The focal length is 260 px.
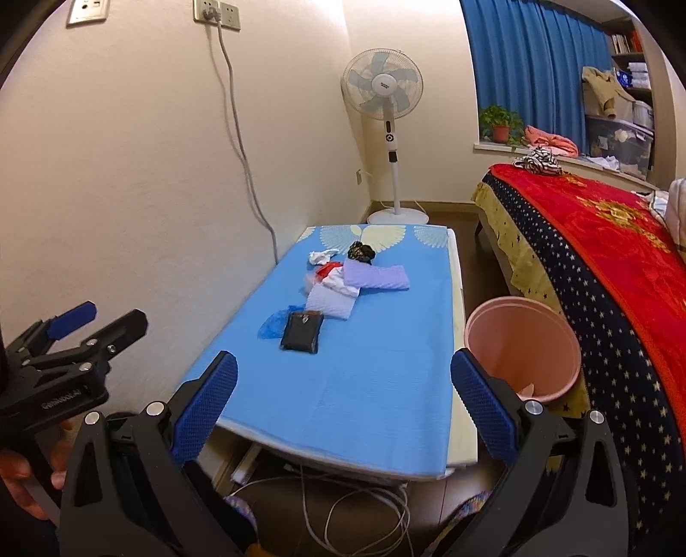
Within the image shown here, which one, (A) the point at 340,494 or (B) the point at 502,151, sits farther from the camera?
(B) the point at 502,151

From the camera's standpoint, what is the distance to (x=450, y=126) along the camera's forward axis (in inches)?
54.42

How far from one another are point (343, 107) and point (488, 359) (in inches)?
52.22

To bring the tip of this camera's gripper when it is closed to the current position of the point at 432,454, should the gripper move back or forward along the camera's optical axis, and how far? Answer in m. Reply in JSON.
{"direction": "forward", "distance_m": 0.125}

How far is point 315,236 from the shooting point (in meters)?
0.822

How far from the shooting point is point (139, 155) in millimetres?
284

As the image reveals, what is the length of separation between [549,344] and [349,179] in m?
1.199

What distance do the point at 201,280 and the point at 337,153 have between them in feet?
3.084

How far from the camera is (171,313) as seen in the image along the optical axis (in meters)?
0.385

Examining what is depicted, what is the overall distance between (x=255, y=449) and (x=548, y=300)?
2.552 feet

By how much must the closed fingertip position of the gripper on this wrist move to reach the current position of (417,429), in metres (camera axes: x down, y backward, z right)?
(0.152, -0.160, 0.094)

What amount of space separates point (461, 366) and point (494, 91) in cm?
249.6

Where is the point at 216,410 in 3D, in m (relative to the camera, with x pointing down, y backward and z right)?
(0.052, -0.088, -0.051)

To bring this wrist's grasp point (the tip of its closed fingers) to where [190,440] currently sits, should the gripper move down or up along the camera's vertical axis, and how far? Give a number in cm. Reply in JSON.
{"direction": "down", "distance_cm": 1.8}

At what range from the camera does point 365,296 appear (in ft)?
1.791

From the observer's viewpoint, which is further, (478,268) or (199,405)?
(478,268)

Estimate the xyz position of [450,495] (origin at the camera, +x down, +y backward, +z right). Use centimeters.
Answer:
(47.3, -40.0, 23.7)

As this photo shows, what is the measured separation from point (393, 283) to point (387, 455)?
35.5 cm

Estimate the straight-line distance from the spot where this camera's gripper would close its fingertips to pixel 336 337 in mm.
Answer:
339

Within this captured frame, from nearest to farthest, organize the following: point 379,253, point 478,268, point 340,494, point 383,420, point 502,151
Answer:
point 383,420 → point 340,494 → point 379,253 → point 478,268 → point 502,151

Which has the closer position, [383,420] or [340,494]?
[383,420]

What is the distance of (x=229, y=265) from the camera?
53.2 cm

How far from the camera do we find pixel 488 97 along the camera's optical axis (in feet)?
5.163

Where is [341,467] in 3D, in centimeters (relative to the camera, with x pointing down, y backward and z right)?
(23.3, -26.9, -0.2)

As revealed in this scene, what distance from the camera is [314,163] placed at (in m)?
0.909

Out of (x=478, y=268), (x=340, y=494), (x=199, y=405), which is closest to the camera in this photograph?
(x=199, y=405)

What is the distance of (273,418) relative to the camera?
1.086 feet
